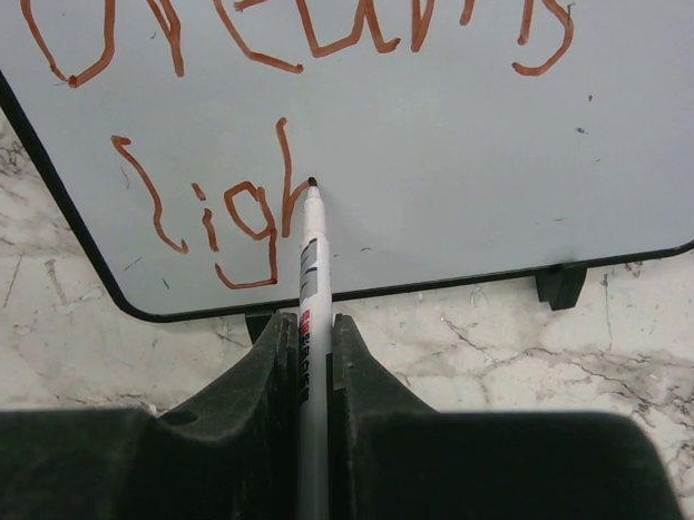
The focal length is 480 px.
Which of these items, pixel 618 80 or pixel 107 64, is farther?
pixel 618 80

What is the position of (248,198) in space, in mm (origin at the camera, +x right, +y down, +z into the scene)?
(-40, -25, 196)

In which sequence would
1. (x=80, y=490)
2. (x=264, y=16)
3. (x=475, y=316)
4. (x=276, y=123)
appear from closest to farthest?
(x=80, y=490) → (x=264, y=16) → (x=276, y=123) → (x=475, y=316)

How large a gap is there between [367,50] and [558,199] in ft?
0.370

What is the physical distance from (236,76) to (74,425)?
0.148 metres

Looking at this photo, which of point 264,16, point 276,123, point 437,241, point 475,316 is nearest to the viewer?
point 264,16

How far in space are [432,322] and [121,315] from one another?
16.9 cm

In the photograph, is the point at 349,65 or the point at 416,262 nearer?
the point at 349,65

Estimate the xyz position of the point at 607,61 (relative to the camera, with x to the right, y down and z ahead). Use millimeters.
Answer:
(94, -71, 175)

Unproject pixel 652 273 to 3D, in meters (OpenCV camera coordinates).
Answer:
(0.176, 0.008, 0.280)

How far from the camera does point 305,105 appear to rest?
0.172 meters

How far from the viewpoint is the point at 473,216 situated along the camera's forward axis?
0.715ft

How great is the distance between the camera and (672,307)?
278 mm

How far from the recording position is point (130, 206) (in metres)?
0.191

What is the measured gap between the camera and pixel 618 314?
27.5 centimetres

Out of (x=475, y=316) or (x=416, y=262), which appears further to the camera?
(x=475, y=316)

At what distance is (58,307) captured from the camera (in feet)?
0.839

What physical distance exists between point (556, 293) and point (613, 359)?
5.9 cm

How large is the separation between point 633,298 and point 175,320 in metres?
0.252

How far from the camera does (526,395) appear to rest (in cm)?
26.4

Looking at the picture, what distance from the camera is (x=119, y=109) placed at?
16.4 cm

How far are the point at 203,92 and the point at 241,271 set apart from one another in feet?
0.279

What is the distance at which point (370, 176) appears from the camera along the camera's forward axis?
0.196m
